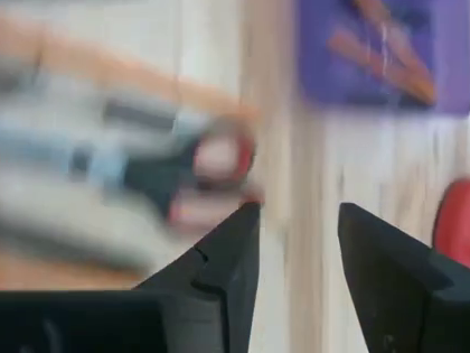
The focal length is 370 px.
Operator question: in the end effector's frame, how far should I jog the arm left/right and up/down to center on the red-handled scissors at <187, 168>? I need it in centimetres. Left: 6.0 cm; down: 3.0 cm.
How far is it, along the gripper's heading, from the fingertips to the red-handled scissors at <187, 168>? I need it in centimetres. 10.8 cm.
